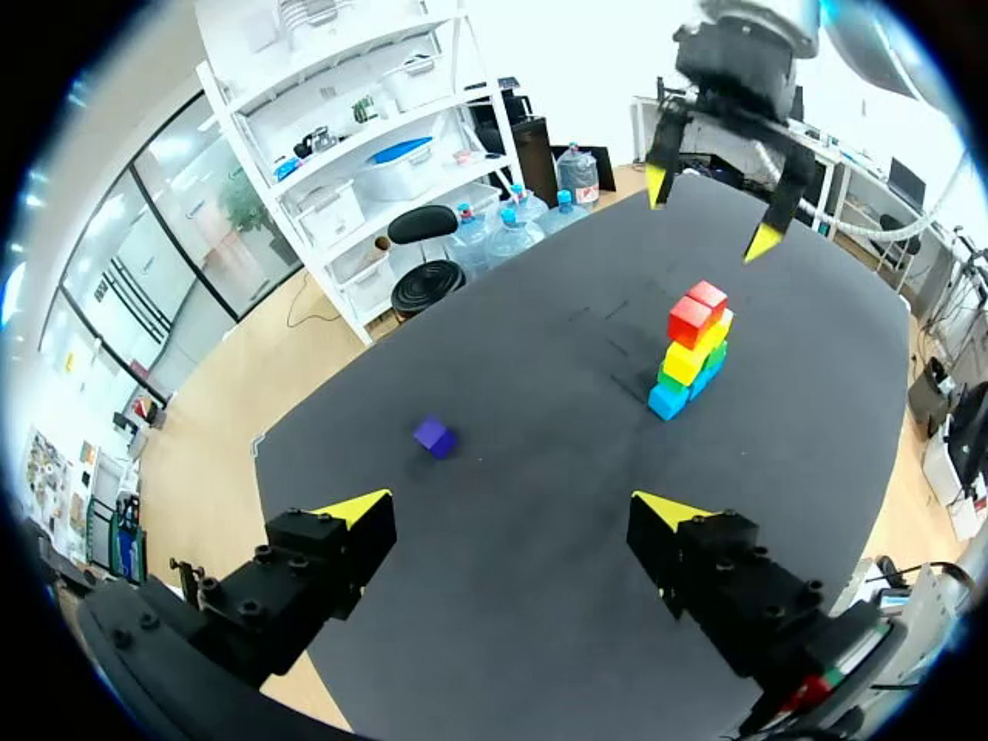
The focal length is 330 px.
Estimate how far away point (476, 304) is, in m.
0.479
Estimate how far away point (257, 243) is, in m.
2.142
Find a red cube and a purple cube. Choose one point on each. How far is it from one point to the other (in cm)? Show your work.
Red cube: pixel (690, 317), depth ≈ 24.1 cm
Purple cube: pixel (437, 439), depth ≈ 33.0 cm
Offset in the image plane ≈ 25.5 cm
Depth offset = 33.0 - 24.1 = 8.9 cm
Straight-line distance = sqrt(offset in the image plane^2 + depth offset^2) = sqrt(25.5^2 + 8.9^2) = 27.0 cm
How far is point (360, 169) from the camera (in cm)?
126.3
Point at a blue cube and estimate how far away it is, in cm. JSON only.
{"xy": [667, 402], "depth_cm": 29.8}
